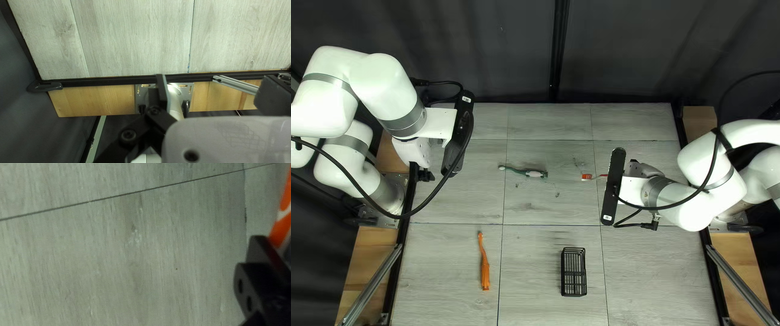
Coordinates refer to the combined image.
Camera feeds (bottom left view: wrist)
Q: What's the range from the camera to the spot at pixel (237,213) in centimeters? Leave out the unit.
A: 42
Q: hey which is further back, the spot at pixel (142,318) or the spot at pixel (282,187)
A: spot at pixel (282,187)
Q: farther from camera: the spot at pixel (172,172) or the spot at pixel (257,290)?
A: spot at pixel (172,172)
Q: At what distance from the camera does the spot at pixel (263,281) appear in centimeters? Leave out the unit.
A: 13
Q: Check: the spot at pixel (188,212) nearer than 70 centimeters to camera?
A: Yes.
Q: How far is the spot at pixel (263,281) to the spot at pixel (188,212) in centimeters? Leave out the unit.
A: 25
